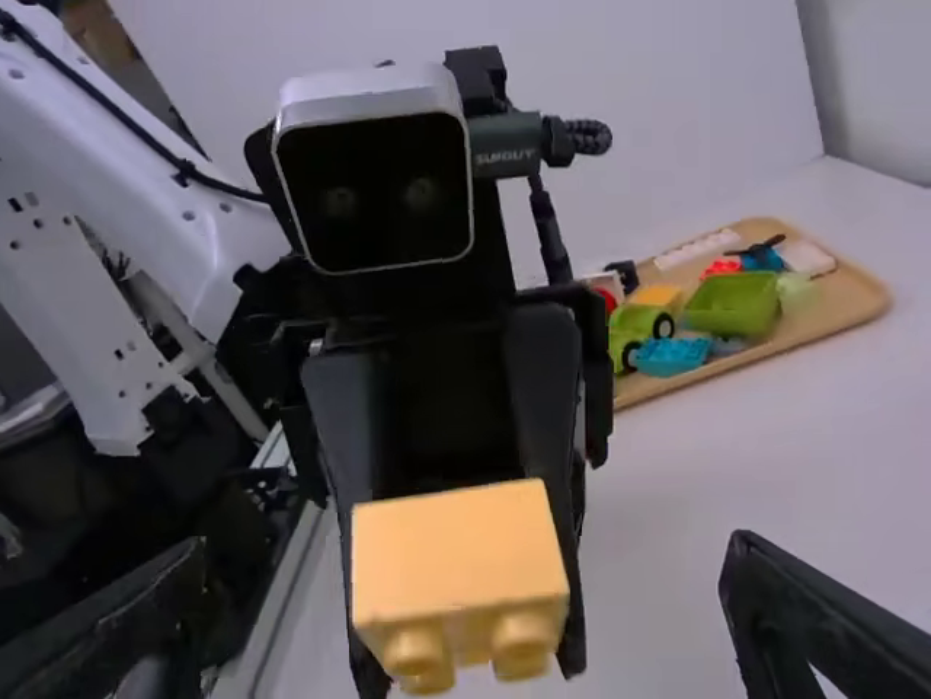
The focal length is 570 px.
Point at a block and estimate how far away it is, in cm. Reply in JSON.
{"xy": [460, 583], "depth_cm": 8.6}
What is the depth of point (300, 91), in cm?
12.3
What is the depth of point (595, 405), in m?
0.19
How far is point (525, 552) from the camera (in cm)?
8.9
